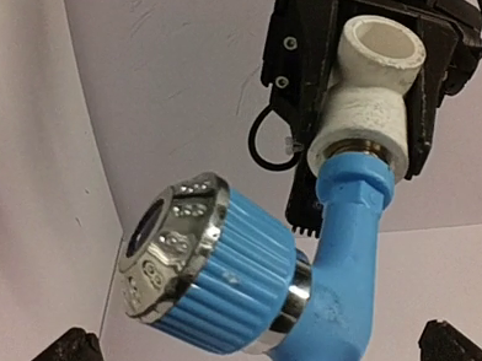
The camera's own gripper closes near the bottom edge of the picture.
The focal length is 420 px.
You point straight at the white fitting @ column 380, row 53 after moving 45 mm right and 48 mm up.
The remaining forward travel before the fingers are even with the white fitting @ column 380, row 53 is 95 mm.
